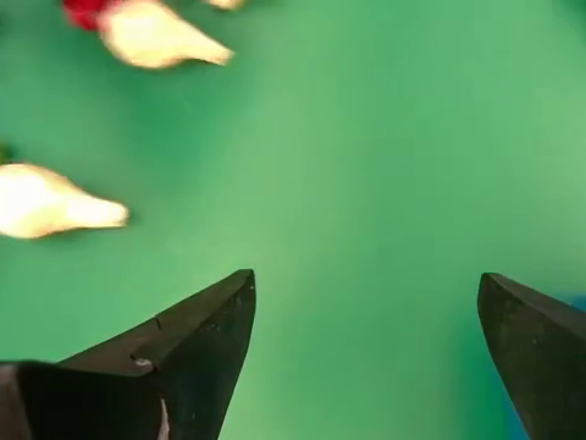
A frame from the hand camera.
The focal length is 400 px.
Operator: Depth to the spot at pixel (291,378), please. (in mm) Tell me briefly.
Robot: The z-distance from the camera to the spot at pixel (291,378) is 219 millimeters.
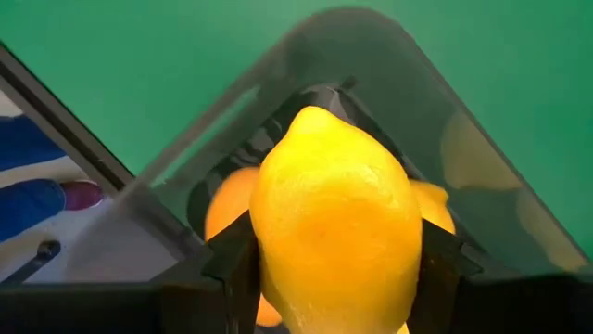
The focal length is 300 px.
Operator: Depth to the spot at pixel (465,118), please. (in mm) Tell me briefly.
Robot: The z-distance from the camera to the spot at pixel (465,118) is 167 millimeters.
